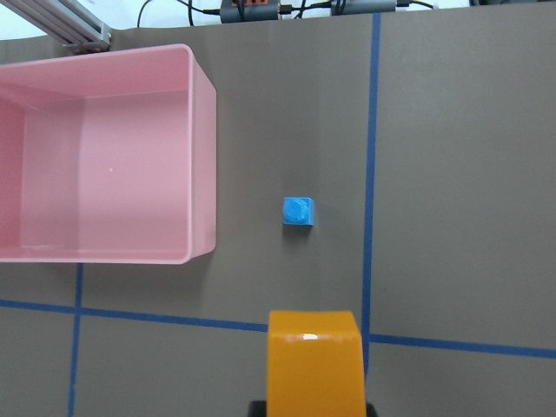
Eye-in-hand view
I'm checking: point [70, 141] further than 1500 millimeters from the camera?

no

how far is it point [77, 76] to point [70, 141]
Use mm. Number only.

106

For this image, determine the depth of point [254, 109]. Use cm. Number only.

53.1

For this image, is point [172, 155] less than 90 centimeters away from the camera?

yes

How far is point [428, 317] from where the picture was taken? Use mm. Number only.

468

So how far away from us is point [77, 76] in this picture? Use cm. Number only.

51.7

